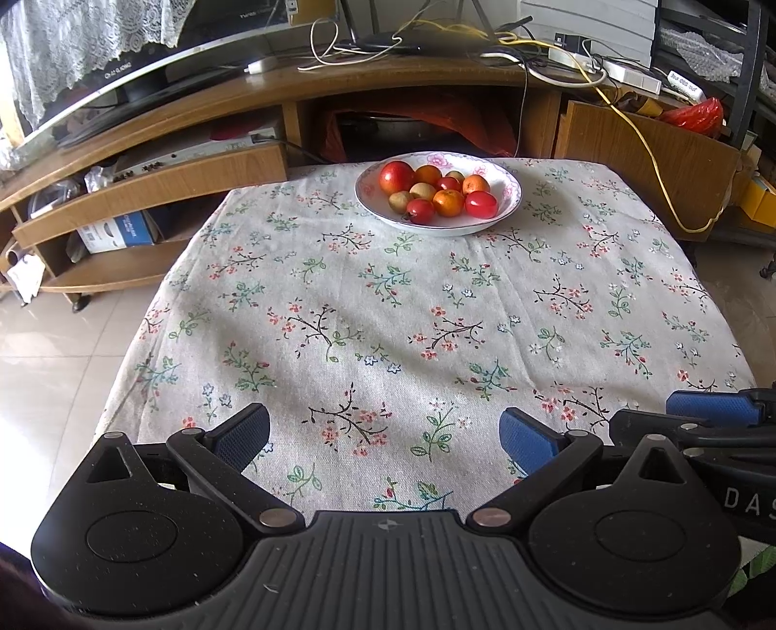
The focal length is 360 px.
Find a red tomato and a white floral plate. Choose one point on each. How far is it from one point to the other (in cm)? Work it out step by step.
Red tomato: pixel (397, 176), depth ~ 37.6 cm
White floral plate: pixel (505, 186), depth ~ 38.4 cm
Gap in the image plane ~ 12.6 cm
Depth gap = 38.4 - 37.6 = 0.8 cm
Straight-line distance = sqrt(gap in the image plane**2 + depth gap**2) = sqrt(12.6**2 + 0.8**2) = 12.6 cm
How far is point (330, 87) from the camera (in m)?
0.397
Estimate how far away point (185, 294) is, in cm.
31.4
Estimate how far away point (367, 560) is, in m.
0.050
